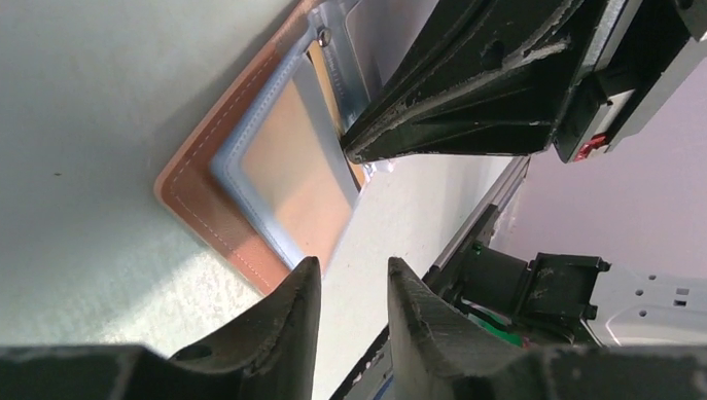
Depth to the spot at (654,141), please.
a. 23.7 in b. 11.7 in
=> a
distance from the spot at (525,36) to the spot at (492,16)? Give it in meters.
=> 0.014 m
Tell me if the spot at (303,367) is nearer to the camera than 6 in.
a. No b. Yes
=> b
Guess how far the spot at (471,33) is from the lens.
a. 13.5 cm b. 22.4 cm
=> a
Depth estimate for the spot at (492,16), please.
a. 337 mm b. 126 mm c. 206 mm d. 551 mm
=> b
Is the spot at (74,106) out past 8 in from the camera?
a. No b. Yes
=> a
